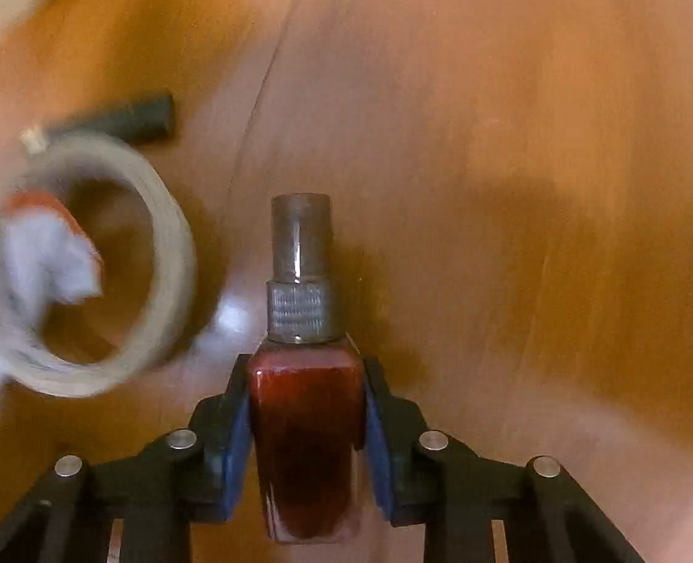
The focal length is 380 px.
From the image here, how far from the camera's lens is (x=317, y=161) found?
118mm

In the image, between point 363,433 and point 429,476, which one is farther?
point 363,433

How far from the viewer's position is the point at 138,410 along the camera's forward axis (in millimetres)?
117

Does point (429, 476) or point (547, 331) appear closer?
point (429, 476)

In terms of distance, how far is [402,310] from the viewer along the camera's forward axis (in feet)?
0.395

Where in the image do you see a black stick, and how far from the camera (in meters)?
(126, 121), 0.115 meters

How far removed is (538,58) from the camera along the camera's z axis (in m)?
0.124

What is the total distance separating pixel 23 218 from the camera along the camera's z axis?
0.103m

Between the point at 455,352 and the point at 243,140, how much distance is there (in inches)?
3.92

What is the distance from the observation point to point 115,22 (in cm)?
11.6

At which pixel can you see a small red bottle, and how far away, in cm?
(304, 442), 9.5 cm

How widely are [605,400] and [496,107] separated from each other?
0.409 ft

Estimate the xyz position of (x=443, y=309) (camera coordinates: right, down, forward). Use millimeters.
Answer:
(32, 9, 120)

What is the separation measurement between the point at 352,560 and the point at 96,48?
241 millimetres

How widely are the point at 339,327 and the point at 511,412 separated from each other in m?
0.073

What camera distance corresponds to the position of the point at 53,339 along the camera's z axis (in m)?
0.116

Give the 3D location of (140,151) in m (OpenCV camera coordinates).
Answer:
(-0.075, -0.048, 0.118)

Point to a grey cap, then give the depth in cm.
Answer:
[300, 247], 10.2 cm

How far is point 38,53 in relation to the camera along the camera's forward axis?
0.364ft

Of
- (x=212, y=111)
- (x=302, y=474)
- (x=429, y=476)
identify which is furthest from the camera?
(x=212, y=111)
